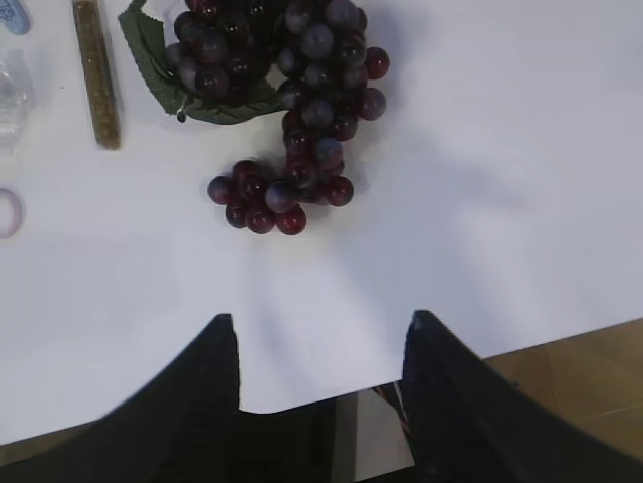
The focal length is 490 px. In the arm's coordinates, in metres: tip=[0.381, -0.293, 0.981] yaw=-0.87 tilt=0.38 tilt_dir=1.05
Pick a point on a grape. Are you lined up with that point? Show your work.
Grape: pixel (287, 96)
Going straight down, the gripper lands at: (354, 239)
Offset right in the picture ~ -0.037 m
Offset up in the picture ~ 0.088 m
Picture right, in the arm's axes = (cos(yaw), sin(yaw)) = (cos(-0.87), sin(-0.87)) = (0.645, -0.764)
Picture up, in the arm's axes = (-sin(yaw), cos(yaw)) = (0.764, 0.645)
Move = offset right * picture right + offset up * picture up = -0.037 * (0.645, -0.764) + 0.088 * (0.764, 0.645) = (0.043, 0.085) m
New position = tip + move = (0.381, -0.293) + (0.043, 0.085) = (0.424, -0.208) m
Length of the move = sqrt(0.043**2 + 0.085**2) = 0.095 m
Lined up (within 0.02 m)? 0.095 >= 0.02, so no
